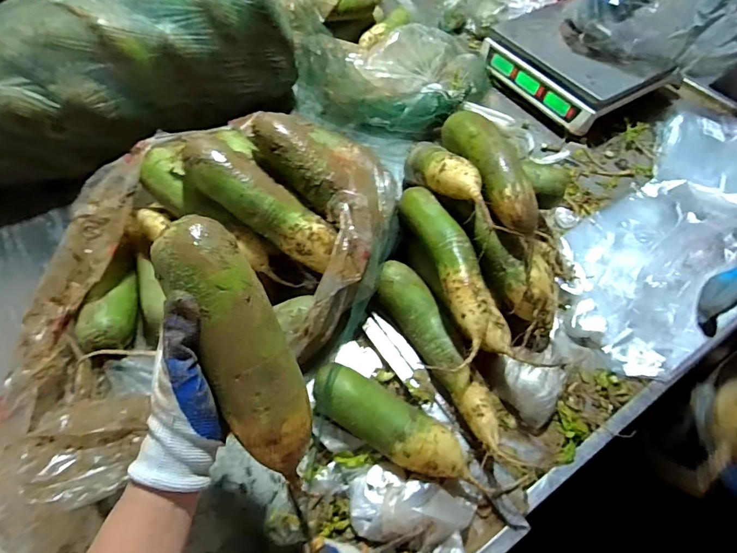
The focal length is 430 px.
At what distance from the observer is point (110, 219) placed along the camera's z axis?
2.031 ft

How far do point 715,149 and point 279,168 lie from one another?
848 mm

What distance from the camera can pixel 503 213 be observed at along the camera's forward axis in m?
0.594

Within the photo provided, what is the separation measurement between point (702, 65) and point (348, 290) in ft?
3.495

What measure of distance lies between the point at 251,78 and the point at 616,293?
74.4 centimetres

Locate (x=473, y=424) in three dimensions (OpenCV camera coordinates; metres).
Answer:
(0.129, 0.181, 0.530)

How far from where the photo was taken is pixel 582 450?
0.555 m

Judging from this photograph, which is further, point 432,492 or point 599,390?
point 599,390

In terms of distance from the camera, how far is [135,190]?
0.606m

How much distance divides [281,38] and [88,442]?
732mm

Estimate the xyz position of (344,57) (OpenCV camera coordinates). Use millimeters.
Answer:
(-52, -470, 929)

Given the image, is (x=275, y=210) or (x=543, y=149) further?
(x=543, y=149)

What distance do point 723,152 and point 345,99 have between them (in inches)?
29.90

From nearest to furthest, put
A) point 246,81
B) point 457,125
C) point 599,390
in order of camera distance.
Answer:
1. point 599,390
2. point 457,125
3. point 246,81

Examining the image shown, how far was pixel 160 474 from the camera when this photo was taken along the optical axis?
0.319m

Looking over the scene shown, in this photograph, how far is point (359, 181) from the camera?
0.666 m

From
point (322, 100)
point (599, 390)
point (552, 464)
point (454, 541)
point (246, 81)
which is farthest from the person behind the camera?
point (322, 100)

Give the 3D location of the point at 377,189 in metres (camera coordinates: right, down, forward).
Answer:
(0.015, -0.137, 0.683)

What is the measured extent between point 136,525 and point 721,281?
0.581m

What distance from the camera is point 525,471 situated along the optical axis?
546 millimetres

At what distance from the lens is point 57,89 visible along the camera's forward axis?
0.680m

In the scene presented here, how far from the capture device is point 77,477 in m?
0.470

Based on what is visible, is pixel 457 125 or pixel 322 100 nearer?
pixel 457 125
